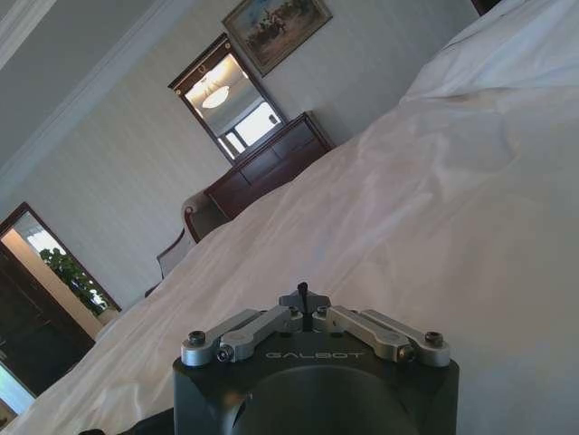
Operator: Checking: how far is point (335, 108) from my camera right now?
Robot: About 3.24 m
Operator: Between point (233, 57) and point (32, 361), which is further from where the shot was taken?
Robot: Point (32, 361)
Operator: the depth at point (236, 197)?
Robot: About 3.16 m
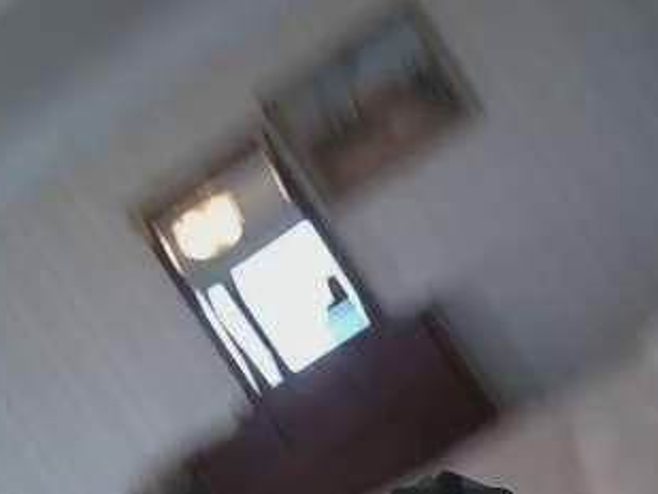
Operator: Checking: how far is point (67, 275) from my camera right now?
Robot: About 3.84 m
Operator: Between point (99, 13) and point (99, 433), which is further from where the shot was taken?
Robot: Point (99, 433)
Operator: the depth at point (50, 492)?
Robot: About 3.87 m
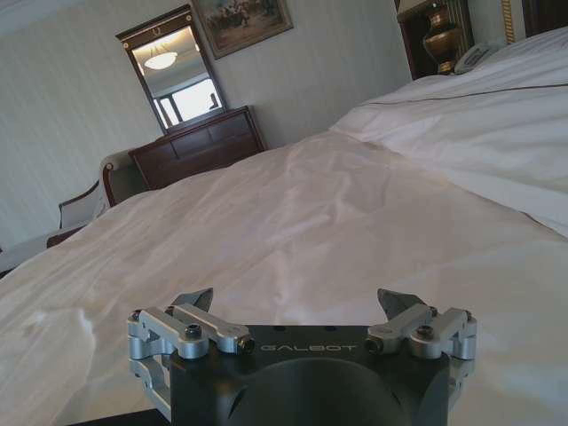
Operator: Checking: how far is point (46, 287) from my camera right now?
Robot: About 0.75 m
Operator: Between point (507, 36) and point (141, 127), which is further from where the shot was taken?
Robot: Point (141, 127)
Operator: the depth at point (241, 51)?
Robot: About 3.25 m
